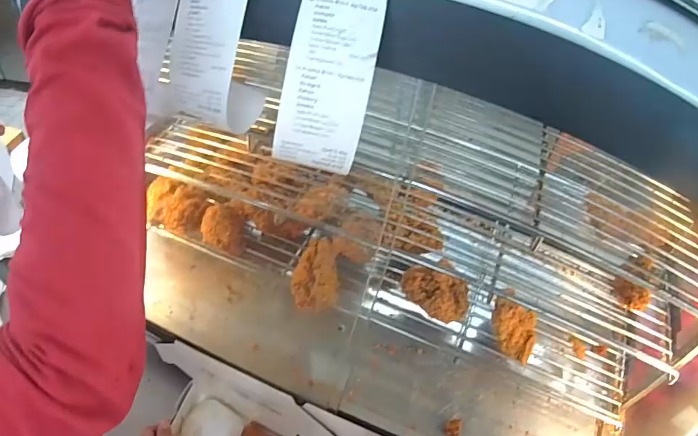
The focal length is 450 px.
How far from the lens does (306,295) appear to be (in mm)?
560

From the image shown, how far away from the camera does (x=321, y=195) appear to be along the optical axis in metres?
0.659

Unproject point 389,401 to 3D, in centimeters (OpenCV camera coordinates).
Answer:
(5.7, 23.2, 54.6)

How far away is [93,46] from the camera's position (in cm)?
21.4

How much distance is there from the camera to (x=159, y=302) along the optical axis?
2.014ft

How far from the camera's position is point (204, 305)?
61.3 centimetres

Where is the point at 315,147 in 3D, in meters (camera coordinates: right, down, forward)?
(-0.022, -0.049, 0.309)

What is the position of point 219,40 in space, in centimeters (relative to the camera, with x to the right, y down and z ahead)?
(-9.0, -13.4, 30.6)

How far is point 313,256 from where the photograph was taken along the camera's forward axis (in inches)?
22.74

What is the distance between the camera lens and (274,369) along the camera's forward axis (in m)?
0.549

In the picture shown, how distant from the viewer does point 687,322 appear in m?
0.464

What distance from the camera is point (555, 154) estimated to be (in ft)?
1.527
